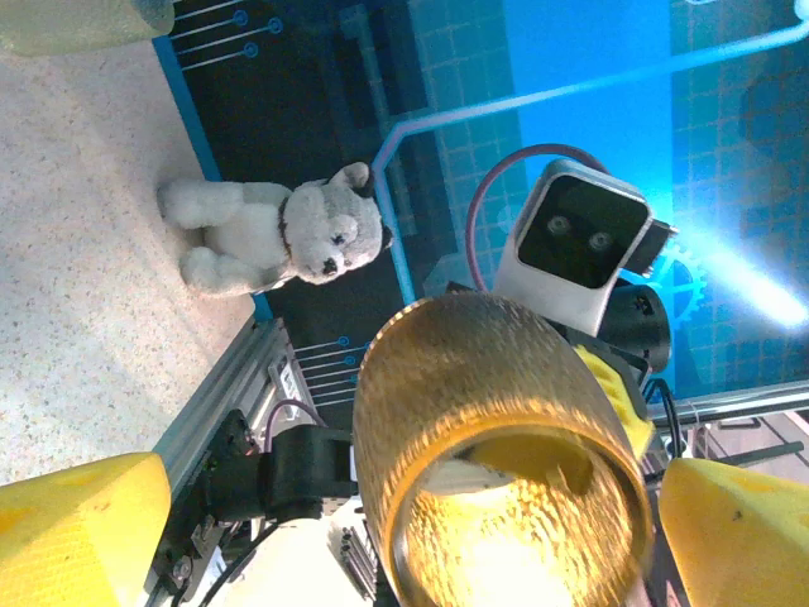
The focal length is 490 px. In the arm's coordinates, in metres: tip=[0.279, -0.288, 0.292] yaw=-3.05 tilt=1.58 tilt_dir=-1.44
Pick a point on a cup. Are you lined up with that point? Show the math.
Cup: pixel (493, 419)
Where the gripper would land, going straight down: left of the image
Error right in the image ~ -0.005 m, after correcting for the viewing angle (in raw pixels, the point is right of the landing spot)
Error up in the image ~ 0.008 m
Image right, in the arm's axes = (cos(yaw), sin(yaw)) = (cos(-3.05), sin(-3.05)) = (-0.996, -0.091)
Image up, in the arm's axes = (-sin(yaw), cos(yaw)) = (0.091, -0.996)
Move = error right * image right + error up * image up = -0.005 * (-0.996, -0.091) + 0.008 * (0.091, -0.996) = (0.006, -0.008) m
Goal = tip + move = (0.279, -0.288) + (0.006, -0.008) = (0.285, -0.296) m
Length of the move = sqrt(0.006**2 + (-0.008)**2) = 0.010 m
Lined up (within 0.02 m)? 0.010 < 0.02, so yes
